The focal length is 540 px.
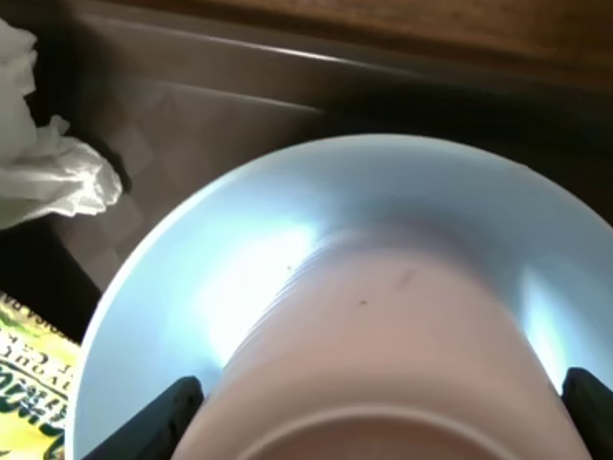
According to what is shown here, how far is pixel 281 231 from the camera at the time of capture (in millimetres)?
106

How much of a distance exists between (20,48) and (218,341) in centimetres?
8.9

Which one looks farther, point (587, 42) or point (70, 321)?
point (70, 321)

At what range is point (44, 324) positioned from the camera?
145 millimetres

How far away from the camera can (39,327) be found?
0.473 ft

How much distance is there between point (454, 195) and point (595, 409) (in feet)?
0.141

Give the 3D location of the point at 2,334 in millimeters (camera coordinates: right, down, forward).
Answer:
(-75, 26, 143)

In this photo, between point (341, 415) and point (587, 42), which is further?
point (587, 42)

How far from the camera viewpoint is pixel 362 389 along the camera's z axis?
6.2 cm

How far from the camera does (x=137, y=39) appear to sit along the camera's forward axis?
0.492ft

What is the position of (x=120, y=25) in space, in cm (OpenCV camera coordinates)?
(-4.8, -5.4, 14.6)

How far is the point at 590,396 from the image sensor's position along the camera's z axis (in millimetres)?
78

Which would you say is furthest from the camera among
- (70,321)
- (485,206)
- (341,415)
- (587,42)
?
(70,321)

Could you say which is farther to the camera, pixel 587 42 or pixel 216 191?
pixel 587 42

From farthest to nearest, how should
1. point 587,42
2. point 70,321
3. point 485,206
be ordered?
point 70,321 > point 587,42 > point 485,206

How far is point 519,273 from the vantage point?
0.101 meters

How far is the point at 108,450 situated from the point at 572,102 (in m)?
0.134

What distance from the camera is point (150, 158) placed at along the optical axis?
0.514ft

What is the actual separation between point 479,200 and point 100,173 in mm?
102

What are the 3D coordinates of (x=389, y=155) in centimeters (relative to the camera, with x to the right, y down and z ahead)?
(1.5, -1.4, 9.7)

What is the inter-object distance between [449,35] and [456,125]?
0.025m

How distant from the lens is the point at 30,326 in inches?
5.65
